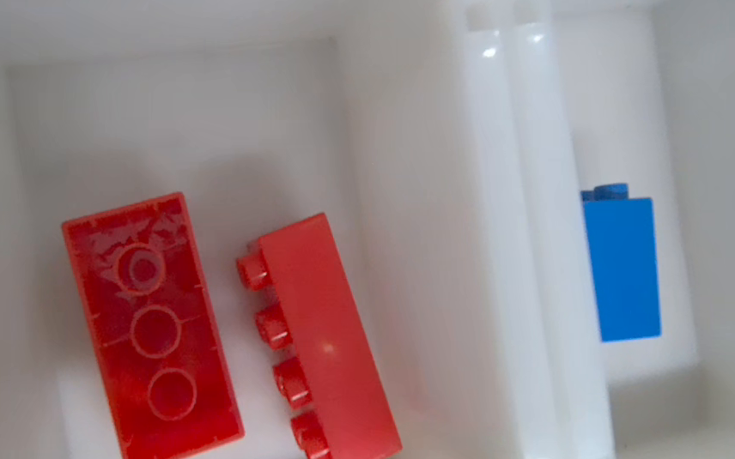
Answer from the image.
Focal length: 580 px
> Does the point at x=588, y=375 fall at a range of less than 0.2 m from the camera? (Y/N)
Y
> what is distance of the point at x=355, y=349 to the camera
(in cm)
Approx. 15.1 cm
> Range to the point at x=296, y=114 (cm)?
Approx. 18.0 cm
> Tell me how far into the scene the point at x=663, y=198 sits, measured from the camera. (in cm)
Approx. 22.0 cm
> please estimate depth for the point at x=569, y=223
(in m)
Approx. 0.120 m
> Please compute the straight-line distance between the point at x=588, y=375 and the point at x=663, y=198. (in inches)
Approx. 4.9 in
